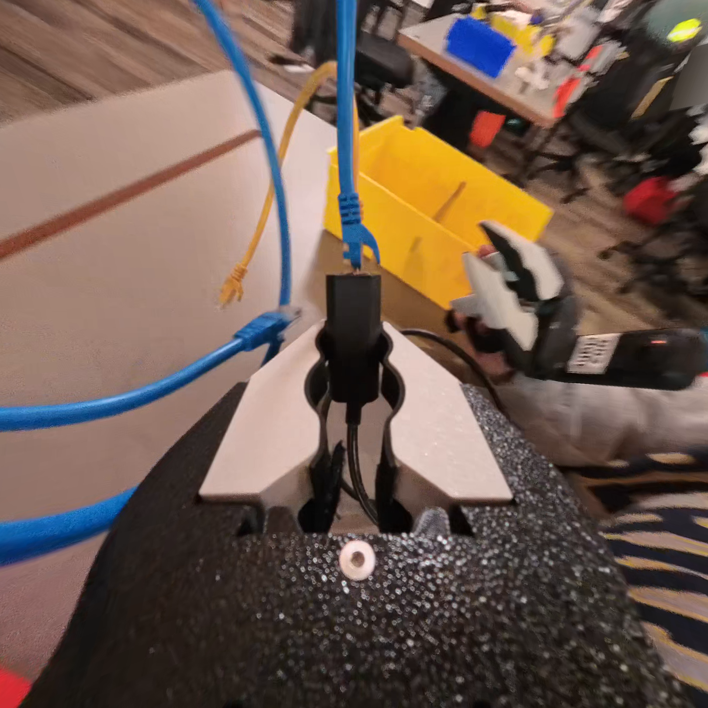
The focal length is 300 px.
How far into the scene is the spot at pixel [528, 207], counting from the camera? Tell me briefly.
Along the camera's viewing axis, the spot at pixel [528, 207] is 45cm out.
How far into the scene is the spot at pixel [120, 198], counting from the camera? Tell me briefly.
Along the camera's viewing axis, the spot at pixel [120, 198] is 35cm out.
How far into the scene is the black switch located at [353, 329], counting from the camera? Tell me briefly.
Along the camera's viewing axis, the black switch located at [353, 329] is 11cm out.
How far into the scene is the spot at pixel [417, 496], counting from the camera? Tell me briefly.
Along the camera's viewing axis, the spot at pixel [417, 496] is 7cm out.
How far into the scene is the spot at pixel [230, 118], counting from the camera? Tell me briefly.
Along the camera's viewing axis, the spot at pixel [230, 118] is 51cm out.
